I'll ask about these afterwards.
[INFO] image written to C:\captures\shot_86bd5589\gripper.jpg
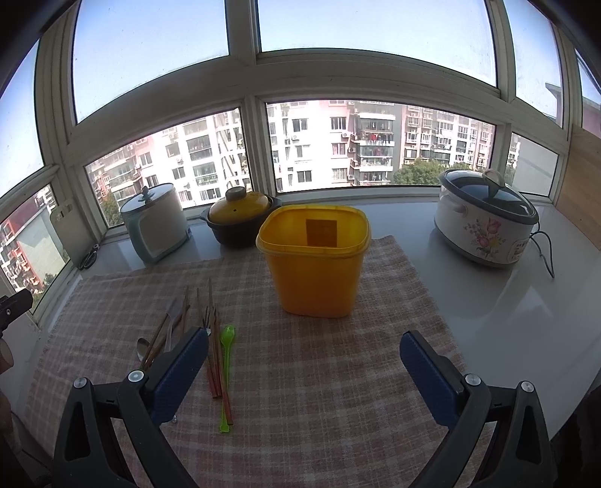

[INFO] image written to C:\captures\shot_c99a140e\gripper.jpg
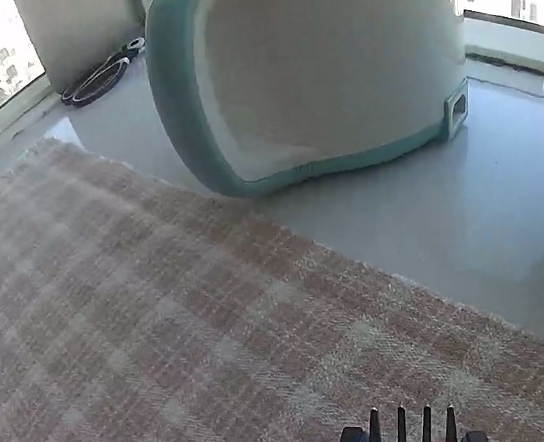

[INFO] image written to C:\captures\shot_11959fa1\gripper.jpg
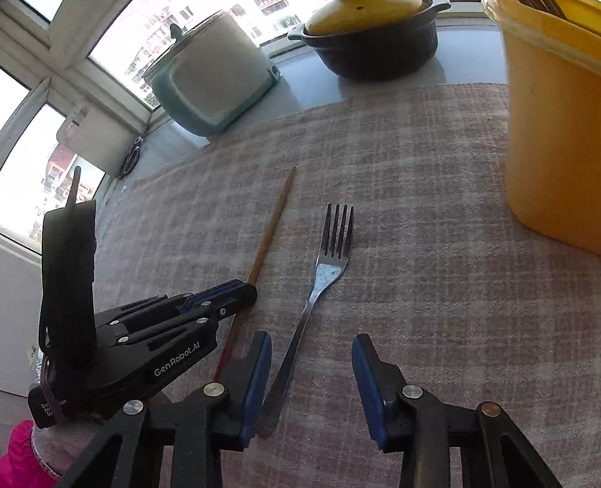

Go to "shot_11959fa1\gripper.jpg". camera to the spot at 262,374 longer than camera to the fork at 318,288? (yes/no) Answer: No.
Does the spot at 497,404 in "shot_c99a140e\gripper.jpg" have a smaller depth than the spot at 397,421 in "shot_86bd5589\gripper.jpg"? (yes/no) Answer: Yes.
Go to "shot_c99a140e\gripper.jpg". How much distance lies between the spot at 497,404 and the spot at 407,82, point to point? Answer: 171 mm.
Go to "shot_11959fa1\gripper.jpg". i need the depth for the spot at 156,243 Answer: 329 mm.
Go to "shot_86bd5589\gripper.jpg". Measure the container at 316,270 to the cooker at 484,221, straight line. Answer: 352 mm.
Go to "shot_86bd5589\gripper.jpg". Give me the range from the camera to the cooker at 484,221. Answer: 339 mm.
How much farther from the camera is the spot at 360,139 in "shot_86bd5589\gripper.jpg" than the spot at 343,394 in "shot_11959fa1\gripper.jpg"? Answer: 448 mm.
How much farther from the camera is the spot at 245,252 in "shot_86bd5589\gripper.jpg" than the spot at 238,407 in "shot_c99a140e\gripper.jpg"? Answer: 316 mm.
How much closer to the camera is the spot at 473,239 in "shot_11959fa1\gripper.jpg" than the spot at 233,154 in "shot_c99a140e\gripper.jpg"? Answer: 89 mm.
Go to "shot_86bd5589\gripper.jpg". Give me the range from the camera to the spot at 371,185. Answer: 695 mm.
